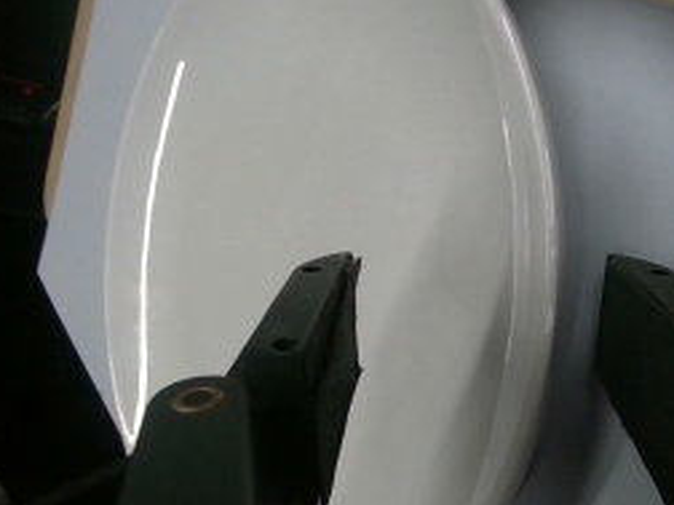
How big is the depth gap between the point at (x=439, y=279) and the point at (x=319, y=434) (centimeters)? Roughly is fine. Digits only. 6
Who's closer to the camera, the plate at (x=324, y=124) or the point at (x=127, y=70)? plate at (x=324, y=124)
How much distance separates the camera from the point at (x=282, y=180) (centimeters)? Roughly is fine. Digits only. 18
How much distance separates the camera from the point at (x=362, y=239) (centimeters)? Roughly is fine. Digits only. 15
